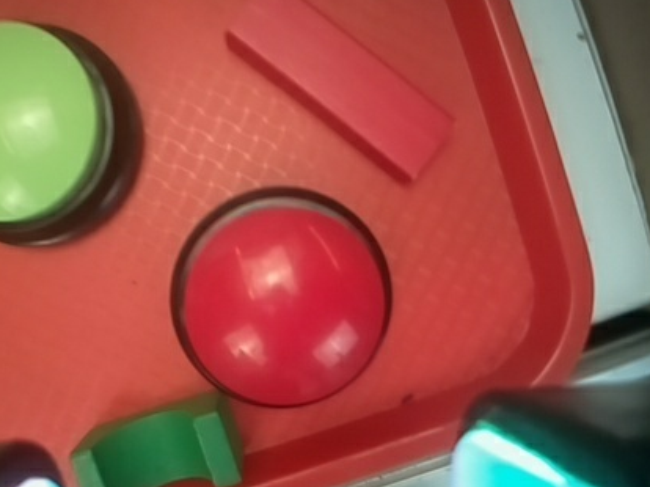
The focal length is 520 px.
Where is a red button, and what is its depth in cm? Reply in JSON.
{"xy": [281, 294], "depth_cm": 17.7}
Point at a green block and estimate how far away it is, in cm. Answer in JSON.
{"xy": [187, 440], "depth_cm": 20.7}
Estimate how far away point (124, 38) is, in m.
0.206
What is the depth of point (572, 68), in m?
0.218
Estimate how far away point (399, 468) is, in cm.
21.2
